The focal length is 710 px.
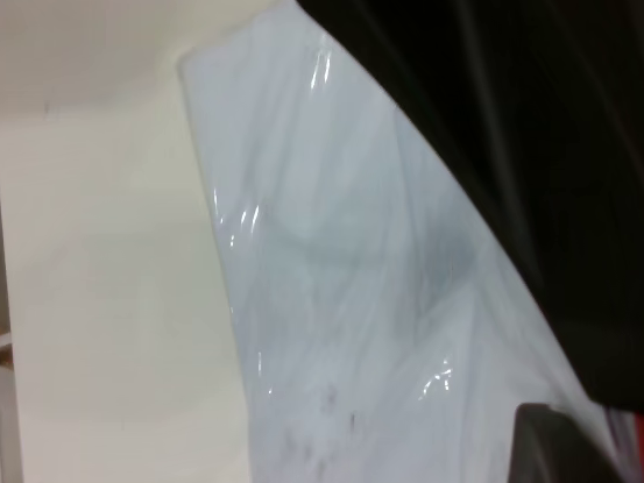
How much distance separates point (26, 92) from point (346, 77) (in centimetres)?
19.7

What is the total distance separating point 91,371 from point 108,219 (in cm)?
8.0

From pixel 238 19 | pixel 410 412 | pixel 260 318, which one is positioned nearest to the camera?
pixel 410 412

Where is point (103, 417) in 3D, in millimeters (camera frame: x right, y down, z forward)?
(-103, 83, 331)

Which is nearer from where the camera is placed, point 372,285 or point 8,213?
point 372,285

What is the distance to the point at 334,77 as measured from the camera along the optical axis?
0.349m

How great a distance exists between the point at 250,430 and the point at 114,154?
16.9 cm

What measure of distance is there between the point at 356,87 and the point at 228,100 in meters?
0.071

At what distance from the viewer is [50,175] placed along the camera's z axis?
389mm

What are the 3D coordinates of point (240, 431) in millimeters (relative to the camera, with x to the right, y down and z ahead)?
(-36, 84, 309)

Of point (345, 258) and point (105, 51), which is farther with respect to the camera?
point (105, 51)

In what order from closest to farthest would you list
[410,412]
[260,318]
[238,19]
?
1. [410,412]
2. [260,318]
3. [238,19]

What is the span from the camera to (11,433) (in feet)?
2.178

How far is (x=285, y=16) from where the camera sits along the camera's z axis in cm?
37.5

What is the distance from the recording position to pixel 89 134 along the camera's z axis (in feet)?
1.281

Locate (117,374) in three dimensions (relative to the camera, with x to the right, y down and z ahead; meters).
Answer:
(-0.098, 0.064, 0.336)

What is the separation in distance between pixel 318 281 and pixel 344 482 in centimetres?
8.7

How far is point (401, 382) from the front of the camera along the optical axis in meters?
0.287

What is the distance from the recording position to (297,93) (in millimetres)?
356

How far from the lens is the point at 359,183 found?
32.4 centimetres

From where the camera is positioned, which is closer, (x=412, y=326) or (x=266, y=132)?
(x=412, y=326)

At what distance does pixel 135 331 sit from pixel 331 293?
101 mm

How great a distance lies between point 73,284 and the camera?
14.20 inches
